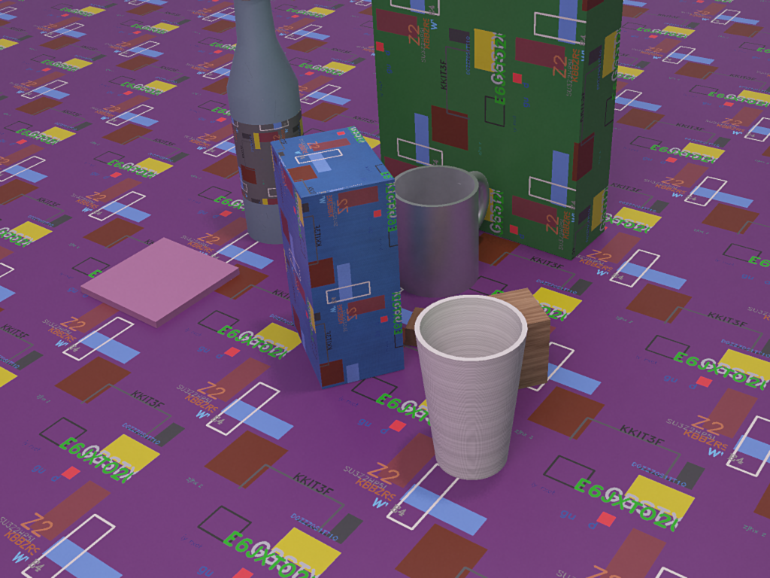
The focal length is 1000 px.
Query: Pick the larger object: the box at <341, 254> or the cup at <471, 384>.
A. the cup
B. the box
Result: B.
Query: Checking: how far is the cup at <471, 384> from the mug at <439, 229>?
A. 66 centimetres
B. 22 centimetres
C. 38 centimetres
Result: B.
Query: Depth reading at the box at <341, 254>?
A. 66 centimetres
B. 23 centimetres
C. 112 centimetres
D. 39 centimetres
Result: A.
Query: What's the cup at <471, 384>'s width?
A. 4 centimetres
B. 3 centimetres
C. 6 centimetres
D. 8 centimetres
Result: C.
Query: From where the camera stands, is the tile at <160, 281> or the cup at <471, 384> closer?
A. the tile
B. the cup
Result: B.
Query: In this picture, how far from the camera is the mug at <439, 229>?
A. 144 centimetres
B. 77 centimetres
Result: B.
